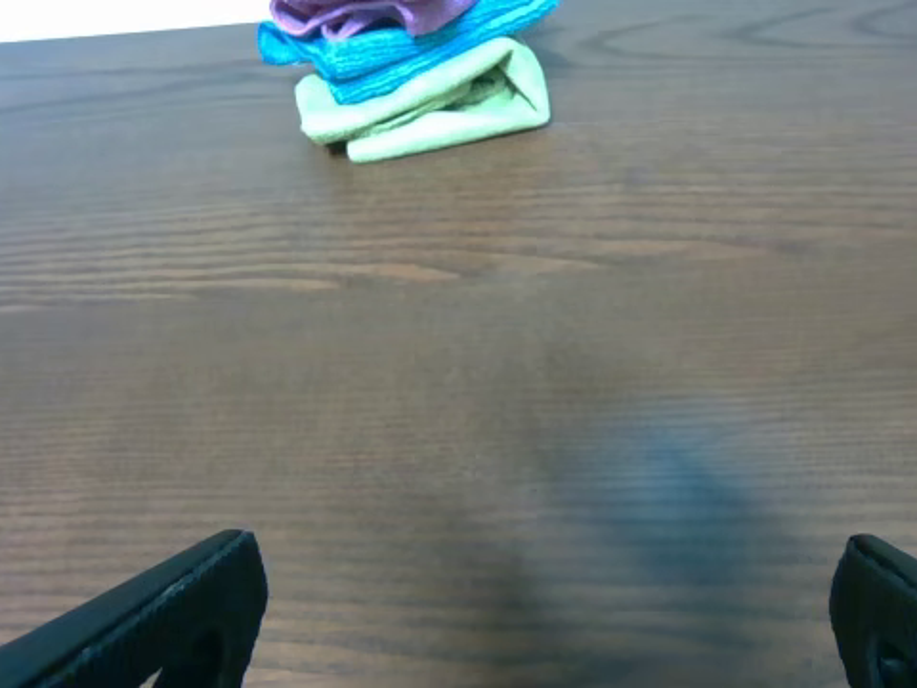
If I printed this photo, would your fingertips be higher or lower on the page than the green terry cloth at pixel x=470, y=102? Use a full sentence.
The fingertips are lower in the photo.
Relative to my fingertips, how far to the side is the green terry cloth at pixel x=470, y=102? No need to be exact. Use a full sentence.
The left-right offset of the green terry cloth at pixel x=470, y=102 with respect to the end effector is 4 centimetres to the left.
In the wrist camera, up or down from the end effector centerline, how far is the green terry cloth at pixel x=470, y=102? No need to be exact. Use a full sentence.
In the wrist camera image, the vertical offset of the green terry cloth at pixel x=470, y=102 from the gripper's pointing line is 4 centimetres up.
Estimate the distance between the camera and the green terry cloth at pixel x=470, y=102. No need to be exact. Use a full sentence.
The green terry cloth at pixel x=470, y=102 is at a depth of 39 centimetres.
